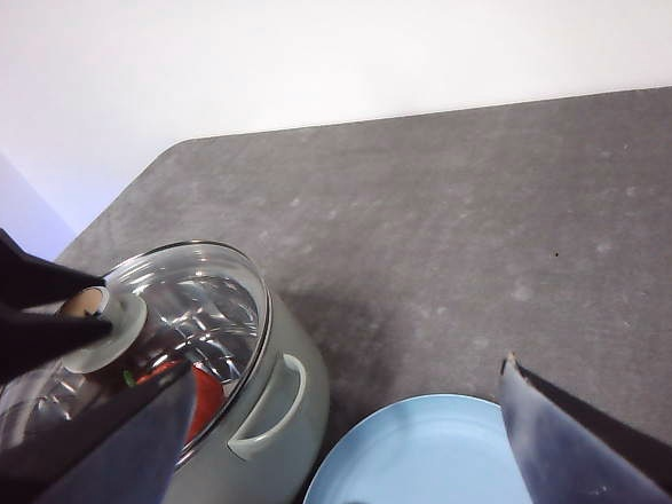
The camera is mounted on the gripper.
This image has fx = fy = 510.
Q1. left shift needed to align gripper with the pumpkin @ column 205, row 401? (Y/N)
A1. Y.

Q2. Needed: the hand-frame displacement taking the fingertips to the plate @ column 431, row 481. Answer in a sentence.
A2. To bring the fingertips to the plate @ column 431, row 481, the gripper must move 6.3 cm to the right, 21.5 cm down and 19.1 cm forward.

Q3. How much does the wrist need to advance for the fingertips to be even with the pumpkin @ column 205, row 401? Answer in a sentence.
A3. In the pointing direction, the distance still to close between the jaws and the pumpkin @ column 205, row 401 is 22.8 cm.

Q4. Does the hand have to go higher or lower in its camera image to point at the pumpkin @ column 205, row 401? Answer in a sentence.
A4. For pointing at the pumpkin @ column 205, row 401, the required shift in the wrist image is down.

